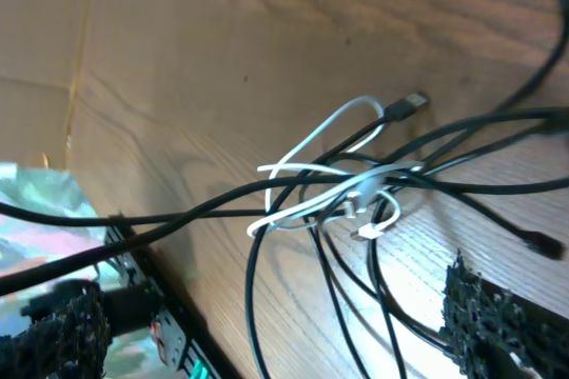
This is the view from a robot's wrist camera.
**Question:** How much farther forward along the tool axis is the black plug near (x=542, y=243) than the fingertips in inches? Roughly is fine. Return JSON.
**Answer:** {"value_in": 4}

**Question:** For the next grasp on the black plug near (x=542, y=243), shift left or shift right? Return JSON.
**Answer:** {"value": "right"}

